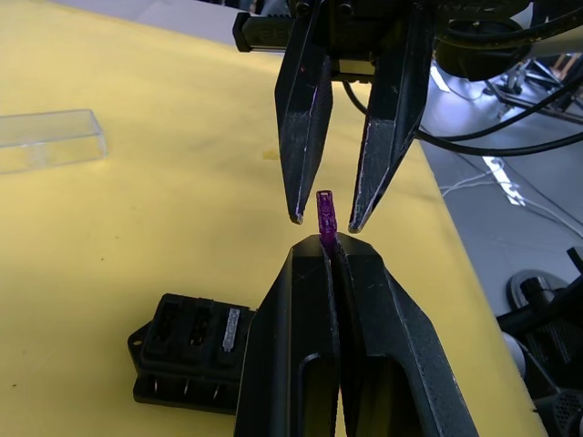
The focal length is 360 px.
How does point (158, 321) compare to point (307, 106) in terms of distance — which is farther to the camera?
point (158, 321)

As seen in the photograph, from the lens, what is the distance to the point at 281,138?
4.22 inches

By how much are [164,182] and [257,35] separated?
140mm

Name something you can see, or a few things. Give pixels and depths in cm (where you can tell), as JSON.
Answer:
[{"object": "clear cover", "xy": [46, 137]}, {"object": "purple fuse", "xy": [325, 214], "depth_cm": 9.2}]

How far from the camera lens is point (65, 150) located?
0.261 m

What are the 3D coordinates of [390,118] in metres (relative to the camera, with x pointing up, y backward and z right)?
(0.027, -0.099, 0.027)

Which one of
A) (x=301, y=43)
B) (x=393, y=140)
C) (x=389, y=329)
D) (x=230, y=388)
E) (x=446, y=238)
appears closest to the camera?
(x=389, y=329)

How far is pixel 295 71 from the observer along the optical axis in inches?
4.55

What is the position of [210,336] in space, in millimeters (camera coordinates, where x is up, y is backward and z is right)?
(-55, -162, -36)

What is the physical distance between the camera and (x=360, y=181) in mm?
95

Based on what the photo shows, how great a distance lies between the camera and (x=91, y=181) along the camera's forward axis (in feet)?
0.813

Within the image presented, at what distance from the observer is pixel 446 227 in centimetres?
30.9

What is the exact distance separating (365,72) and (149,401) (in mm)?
166

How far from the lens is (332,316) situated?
0.207ft

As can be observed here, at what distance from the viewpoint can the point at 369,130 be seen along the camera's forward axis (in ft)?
0.325

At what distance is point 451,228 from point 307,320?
0.283 metres

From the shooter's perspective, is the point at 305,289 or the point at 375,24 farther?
the point at 375,24
